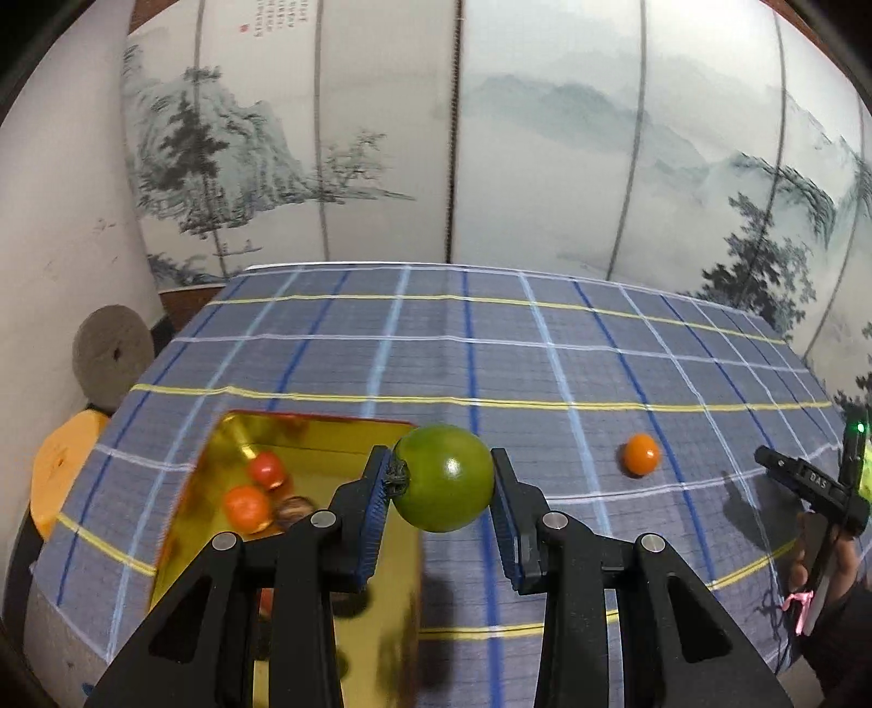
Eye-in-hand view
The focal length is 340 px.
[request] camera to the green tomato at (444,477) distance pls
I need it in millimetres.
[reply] About 95 mm
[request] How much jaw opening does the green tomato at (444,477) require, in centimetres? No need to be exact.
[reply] About 3 cm
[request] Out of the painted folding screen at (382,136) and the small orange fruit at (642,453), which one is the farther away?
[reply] The painted folding screen
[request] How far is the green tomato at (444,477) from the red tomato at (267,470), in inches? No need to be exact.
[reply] About 8 in
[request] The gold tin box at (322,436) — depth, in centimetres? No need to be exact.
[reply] About 27 cm
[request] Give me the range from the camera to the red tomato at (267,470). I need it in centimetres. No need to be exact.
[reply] About 24 cm
